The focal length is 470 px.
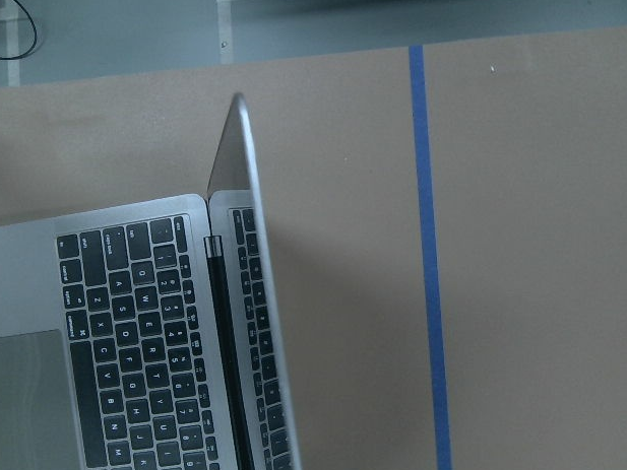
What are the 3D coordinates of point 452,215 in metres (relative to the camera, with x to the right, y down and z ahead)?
(0.100, -0.014, 0.341)

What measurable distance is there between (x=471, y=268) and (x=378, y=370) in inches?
3.90

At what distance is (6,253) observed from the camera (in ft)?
1.158

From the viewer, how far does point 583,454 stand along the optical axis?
327 millimetres

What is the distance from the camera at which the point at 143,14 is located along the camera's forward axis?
48.55 inches

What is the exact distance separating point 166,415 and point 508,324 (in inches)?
9.97

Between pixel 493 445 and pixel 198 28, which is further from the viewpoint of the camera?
pixel 198 28

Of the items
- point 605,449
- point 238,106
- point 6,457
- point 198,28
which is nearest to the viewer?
point 238,106

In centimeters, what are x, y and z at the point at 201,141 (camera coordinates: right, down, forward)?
(-8.5, -7.1, 35.8)

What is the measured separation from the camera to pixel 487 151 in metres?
0.340

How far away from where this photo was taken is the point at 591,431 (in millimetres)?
327

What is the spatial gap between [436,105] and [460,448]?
0.812 ft

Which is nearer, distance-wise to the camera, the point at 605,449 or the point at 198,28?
the point at 605,449

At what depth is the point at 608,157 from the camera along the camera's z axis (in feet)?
1.087

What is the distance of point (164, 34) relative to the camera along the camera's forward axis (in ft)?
4.027

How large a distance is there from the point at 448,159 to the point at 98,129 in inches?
10.57

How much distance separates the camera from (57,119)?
370 mm

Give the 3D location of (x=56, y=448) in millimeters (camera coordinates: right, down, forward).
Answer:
(-189, 157, 344)

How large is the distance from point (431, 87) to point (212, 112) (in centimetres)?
16.4

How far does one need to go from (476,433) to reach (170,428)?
218 mm

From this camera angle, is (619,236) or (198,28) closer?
(619,236)

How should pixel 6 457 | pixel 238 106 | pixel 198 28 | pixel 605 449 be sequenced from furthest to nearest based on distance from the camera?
pixel 198 28 > pixel 6 457 > pixel 605 449 > pixel 238 106

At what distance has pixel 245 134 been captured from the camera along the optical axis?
0.496 ft
